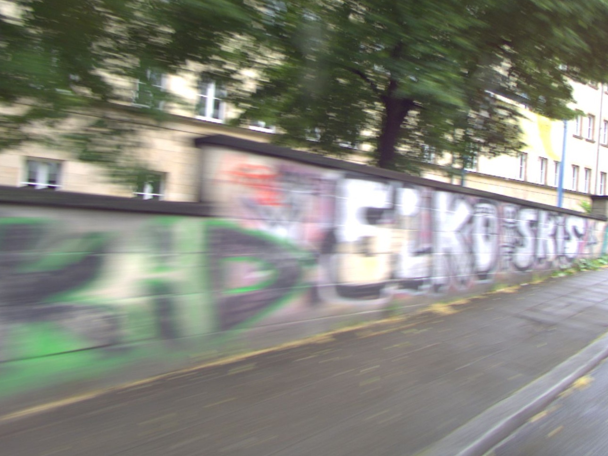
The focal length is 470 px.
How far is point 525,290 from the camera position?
7.69m

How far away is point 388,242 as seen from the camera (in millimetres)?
5529

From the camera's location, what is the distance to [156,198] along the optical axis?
11.4 feet

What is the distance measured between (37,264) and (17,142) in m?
7.26

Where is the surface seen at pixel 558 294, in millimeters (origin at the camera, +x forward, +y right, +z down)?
(7558, 4036, 1018)

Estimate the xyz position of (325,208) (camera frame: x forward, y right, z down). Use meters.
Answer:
(4.73, 0.22, -0.19)

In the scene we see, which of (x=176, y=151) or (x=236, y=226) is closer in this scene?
(x=236, y=226)

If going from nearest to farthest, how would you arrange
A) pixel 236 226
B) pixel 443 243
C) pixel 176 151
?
1. pixel 236 226
2. pixel 443 243
3. pixel 176 151

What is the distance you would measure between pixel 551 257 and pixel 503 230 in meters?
2.39

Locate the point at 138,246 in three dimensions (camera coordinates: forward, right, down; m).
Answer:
(3.37, -1.20, 0.13)

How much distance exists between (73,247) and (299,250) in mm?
2061

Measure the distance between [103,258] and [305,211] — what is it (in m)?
1.99

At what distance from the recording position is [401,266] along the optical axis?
5750mm

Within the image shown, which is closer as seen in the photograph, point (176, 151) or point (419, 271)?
point (419, 271)

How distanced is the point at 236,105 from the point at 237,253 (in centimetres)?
520

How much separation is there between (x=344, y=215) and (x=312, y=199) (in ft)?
1.71

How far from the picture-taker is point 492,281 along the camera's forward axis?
24.9 ft

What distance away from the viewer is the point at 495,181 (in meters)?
27.9

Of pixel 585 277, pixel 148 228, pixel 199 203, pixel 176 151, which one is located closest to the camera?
pixel 148 228

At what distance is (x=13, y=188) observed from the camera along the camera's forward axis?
2.75 metres

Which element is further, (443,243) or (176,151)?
(176,151)

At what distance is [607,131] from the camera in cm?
3594

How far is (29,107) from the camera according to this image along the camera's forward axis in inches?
343
